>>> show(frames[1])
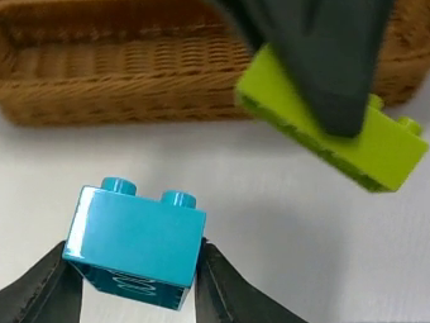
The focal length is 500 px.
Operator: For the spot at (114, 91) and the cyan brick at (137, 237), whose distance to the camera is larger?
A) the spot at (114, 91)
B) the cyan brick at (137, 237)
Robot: A)
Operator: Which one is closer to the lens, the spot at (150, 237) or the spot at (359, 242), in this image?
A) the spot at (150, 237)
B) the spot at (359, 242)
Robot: A)
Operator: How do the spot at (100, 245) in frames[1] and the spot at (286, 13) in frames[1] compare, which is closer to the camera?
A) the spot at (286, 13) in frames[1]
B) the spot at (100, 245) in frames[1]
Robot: B)
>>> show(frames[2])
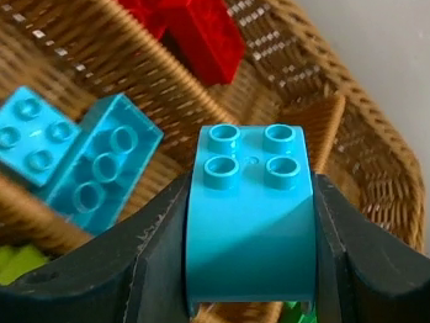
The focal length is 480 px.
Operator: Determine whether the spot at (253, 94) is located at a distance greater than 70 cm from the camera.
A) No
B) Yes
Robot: A)
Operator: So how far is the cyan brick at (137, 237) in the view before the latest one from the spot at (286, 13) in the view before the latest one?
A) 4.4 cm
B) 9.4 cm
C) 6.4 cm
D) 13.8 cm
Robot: B)
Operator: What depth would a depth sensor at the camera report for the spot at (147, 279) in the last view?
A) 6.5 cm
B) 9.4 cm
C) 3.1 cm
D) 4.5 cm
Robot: B)
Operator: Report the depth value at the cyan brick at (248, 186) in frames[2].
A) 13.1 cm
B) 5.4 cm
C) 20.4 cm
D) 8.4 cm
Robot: A)
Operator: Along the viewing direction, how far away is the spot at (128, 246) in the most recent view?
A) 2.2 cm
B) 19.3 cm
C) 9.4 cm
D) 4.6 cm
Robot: C)
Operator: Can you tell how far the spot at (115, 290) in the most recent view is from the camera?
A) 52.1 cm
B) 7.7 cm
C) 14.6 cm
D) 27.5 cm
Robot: B)
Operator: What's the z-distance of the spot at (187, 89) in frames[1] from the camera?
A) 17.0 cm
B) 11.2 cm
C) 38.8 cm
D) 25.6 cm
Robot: C)
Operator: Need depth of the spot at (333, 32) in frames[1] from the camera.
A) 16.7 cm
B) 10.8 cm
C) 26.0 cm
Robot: A)
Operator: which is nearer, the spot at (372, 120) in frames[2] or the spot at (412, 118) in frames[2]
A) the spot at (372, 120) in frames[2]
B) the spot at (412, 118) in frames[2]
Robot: A)
